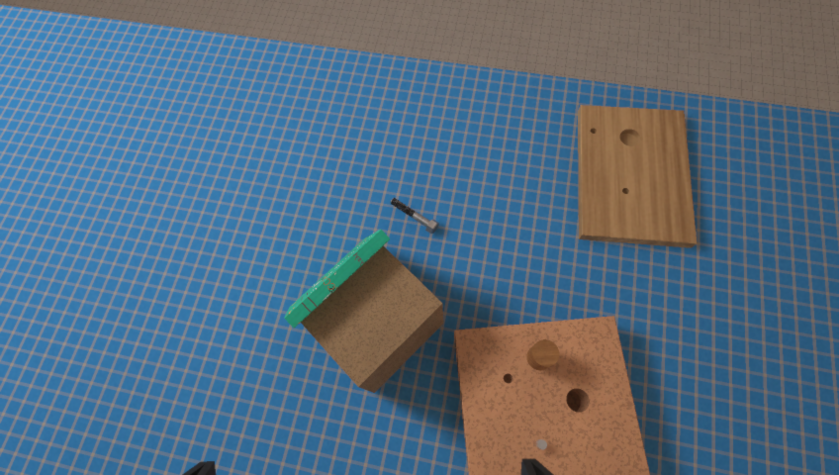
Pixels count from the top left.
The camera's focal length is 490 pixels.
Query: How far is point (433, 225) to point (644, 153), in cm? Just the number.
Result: 17.2
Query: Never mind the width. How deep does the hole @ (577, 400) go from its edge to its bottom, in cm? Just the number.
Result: 2.2
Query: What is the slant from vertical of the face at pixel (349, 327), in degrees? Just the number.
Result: 90
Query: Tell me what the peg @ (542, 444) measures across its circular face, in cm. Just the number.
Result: 0.5
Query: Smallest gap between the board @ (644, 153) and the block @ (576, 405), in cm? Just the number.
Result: 6.1
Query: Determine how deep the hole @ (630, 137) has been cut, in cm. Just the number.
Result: 0.6
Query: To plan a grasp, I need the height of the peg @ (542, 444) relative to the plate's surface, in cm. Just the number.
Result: 0.6
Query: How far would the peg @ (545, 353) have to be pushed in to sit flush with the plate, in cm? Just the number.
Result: 2.3
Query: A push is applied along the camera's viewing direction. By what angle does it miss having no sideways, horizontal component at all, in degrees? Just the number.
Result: 21
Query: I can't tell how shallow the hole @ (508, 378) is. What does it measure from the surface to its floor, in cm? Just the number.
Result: 0.8
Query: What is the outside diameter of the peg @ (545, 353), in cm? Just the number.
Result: 1.6
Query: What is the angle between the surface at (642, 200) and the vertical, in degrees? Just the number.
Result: 90
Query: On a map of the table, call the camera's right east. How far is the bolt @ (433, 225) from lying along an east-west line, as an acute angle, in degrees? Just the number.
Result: 36
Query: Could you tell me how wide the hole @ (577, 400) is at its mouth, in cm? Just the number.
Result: 1.4
